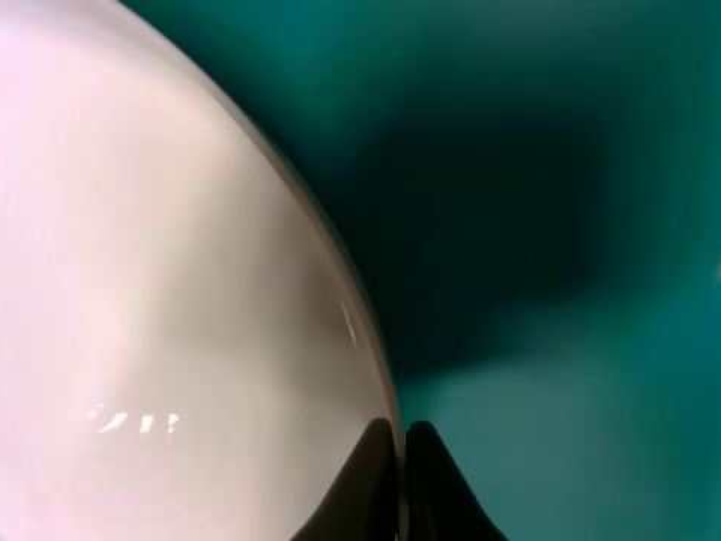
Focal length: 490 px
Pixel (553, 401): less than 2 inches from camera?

Nope

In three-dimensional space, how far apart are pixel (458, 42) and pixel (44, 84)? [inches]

3.4 inches

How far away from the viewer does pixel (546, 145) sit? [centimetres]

8.5 centimetres

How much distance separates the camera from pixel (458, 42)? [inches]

3.3 inches

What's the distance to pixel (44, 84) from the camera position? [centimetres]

10.7 centimetres

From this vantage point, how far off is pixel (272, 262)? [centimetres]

10.6 centimetres

